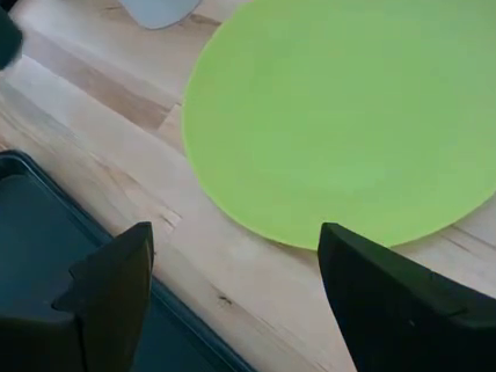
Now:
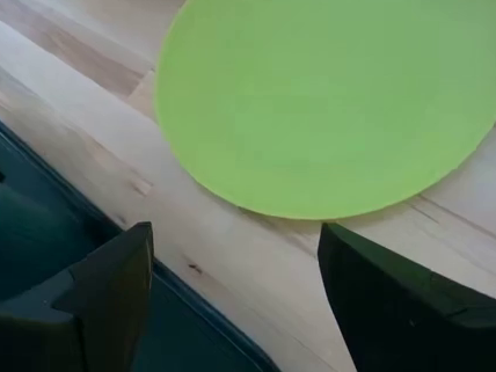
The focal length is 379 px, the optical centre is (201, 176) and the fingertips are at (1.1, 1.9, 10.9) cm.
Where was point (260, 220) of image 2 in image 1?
[289, 252]
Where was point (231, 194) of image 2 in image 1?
[256, 224]
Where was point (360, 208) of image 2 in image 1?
[392, 240]
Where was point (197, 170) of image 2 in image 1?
[225, 202]
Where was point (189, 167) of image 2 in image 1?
[217, 199]
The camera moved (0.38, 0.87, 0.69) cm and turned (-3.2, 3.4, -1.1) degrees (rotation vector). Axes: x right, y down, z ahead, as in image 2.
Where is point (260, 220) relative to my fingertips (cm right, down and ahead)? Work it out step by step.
Match in image 1: (289, 252)
Lens distortion: small
Without the rotation = (289, 252) rotated by (3.2, -3.4, 1.1) degrees = (264, 231)
Parallax in y = 231 - 220 = 11 px
Pixels from centre = 231 - 176 = 55 px
Depth = (focal length * move down - pixels from centre * move ahead) / parallax = (379 * 0.87 - 55 * 0.69) / 11 = (329.73 - 37.95) / 11 = 291.78 / 11 = 26.5 cm
Right of the camera = (x - centre x) * depth / focal length = (260 - 201) * 26.5 / 379 = 4.1 cm
Down from the camera = (y - centre y) * depth / focal length = (220 - 176) * 26.5 / 379 = 3.1 cm
Offset = (right, down, depth) - fingertips = (4.1, 3.1, 26.5) - (1.1, 1.9, 10.9) = (3.0, 1.2, 15.6) cm
If I closed now, would that point be between the fingertips? no
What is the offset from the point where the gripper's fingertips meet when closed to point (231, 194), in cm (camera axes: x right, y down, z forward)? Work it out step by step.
Match in image 1: (256, 224)
Lens distortion: small
Without the rotation = (256, 224) rotated by (3.2, -3.4, 1.1) degrees = (232, 203)
Parallax in y = 203 - 194 = 9 px, too small to triangulate
Depth ~ 26.3 cm
Right of the camera = (x - centre x) * depth / focal length = (231 - 201) * 26.3 / 379 = 2.1 cm
Down from the camera = (y - centre y) * depth / focal length = (194 - 176) * 26.3 / 379 = 1.2 cm
Offset = (right, down, depth) - fingertips = (2.1, 1.2, 26.3) - (1.1, 1.9, 10.9) = (1.0, -0.7, 15.4) cm
If I closed now, would that point be between the fingertips? no
